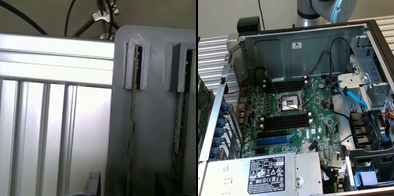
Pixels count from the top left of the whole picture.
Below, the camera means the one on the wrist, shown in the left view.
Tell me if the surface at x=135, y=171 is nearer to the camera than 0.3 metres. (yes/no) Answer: Yes.
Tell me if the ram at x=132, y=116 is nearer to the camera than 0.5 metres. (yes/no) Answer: Yes.
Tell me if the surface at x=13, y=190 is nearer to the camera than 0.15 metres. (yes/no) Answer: No.
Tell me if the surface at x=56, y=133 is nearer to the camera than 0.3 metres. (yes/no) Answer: Yes.
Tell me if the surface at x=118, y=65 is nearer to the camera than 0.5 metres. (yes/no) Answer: Yes.
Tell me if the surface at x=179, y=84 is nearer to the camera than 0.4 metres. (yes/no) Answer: Yes.
